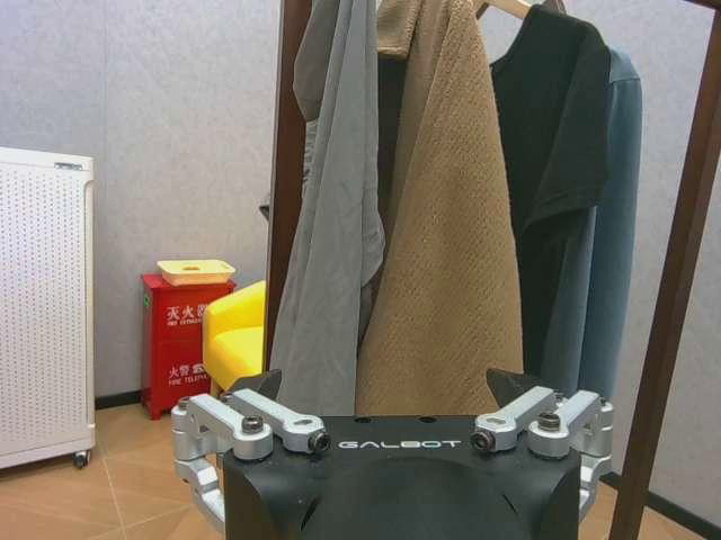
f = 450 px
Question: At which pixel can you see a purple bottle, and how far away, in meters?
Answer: There isn't a purple bottle in this view.

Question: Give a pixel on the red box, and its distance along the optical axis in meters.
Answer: (181, 344), 1.98 m

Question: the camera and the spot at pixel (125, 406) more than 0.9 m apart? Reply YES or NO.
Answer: YES

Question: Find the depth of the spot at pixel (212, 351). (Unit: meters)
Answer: 1.95 m

